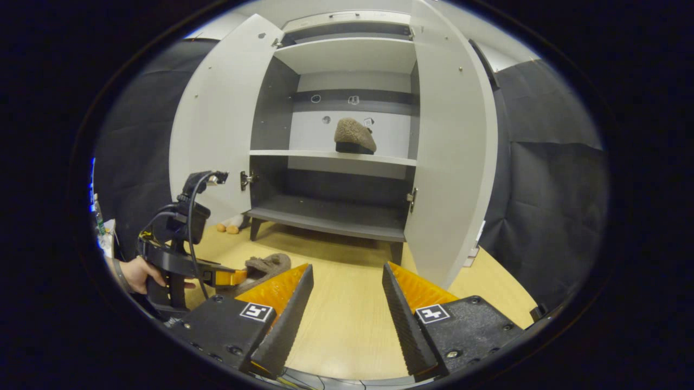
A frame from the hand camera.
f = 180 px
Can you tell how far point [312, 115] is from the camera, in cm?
63.4 centimeters.
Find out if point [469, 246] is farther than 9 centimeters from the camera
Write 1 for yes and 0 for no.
1
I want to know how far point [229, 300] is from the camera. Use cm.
6.3 centimeters.
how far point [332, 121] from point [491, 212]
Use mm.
1052 millimeters.
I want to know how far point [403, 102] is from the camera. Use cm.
55.1 centimeters.
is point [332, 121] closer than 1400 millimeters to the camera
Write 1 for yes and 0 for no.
1
